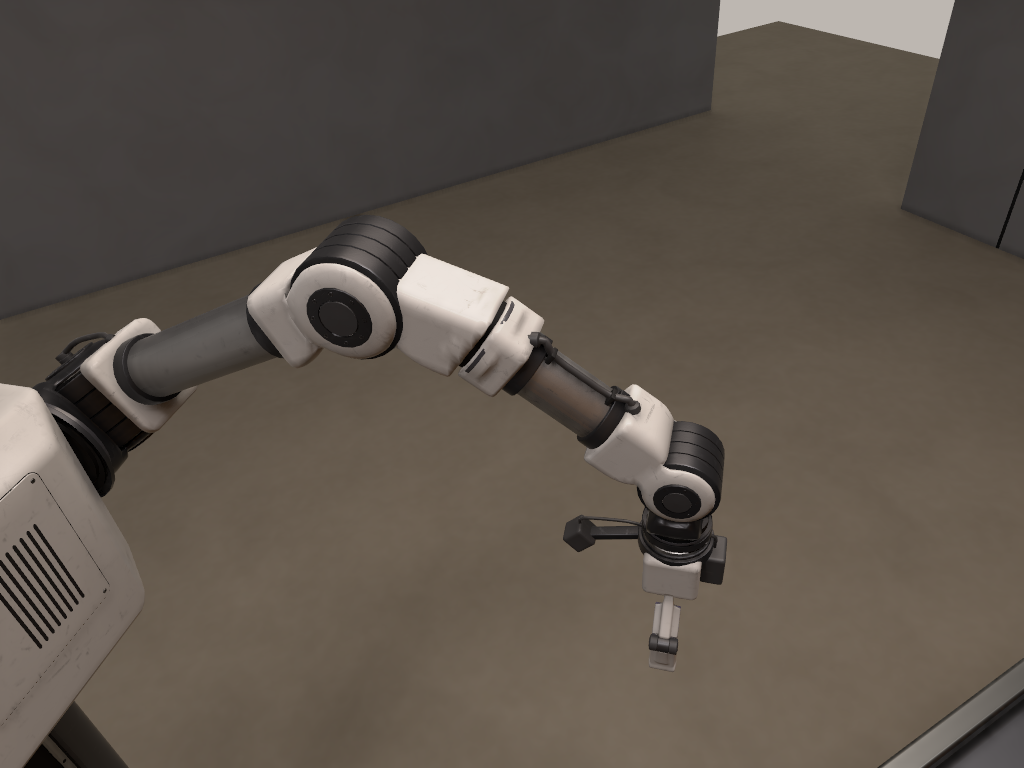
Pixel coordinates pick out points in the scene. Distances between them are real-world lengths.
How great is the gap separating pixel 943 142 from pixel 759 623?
259.3cm

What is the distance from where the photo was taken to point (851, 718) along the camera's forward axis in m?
1.79

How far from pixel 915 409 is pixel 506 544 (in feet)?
4.90

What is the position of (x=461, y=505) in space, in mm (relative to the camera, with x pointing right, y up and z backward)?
(-161, -386, -2420)

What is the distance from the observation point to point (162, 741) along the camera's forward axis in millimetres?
1876

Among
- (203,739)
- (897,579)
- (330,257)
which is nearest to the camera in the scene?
(330,257)

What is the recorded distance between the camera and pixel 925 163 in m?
3.56

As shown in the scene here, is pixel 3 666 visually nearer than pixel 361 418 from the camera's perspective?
Yes

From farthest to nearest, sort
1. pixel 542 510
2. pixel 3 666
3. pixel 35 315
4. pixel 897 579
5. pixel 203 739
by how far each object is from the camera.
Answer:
pixel 35 315
pixel 542 510
pixel 897 579
pixel 203 739
pixel 3 666

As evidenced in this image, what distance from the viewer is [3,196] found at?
331.2 cm

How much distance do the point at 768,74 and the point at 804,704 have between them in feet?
16.08

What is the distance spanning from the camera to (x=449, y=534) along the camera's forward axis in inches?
91.72

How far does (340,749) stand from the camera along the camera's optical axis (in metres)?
1.83

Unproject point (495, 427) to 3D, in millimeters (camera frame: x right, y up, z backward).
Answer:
(-59, -154, -2702)

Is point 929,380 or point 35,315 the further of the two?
point 35,315

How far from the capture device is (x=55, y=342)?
11.045ft

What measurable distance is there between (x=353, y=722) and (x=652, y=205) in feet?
9.78

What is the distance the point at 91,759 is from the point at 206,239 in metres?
3.22

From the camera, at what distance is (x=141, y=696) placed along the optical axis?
1977 mm

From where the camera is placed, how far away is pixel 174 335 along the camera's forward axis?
0.71 metres

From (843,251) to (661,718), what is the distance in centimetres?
245.9

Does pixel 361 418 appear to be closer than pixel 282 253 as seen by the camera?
Yes

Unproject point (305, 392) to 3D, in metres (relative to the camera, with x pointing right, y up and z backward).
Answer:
(-0.799, -0.033, -2.946)
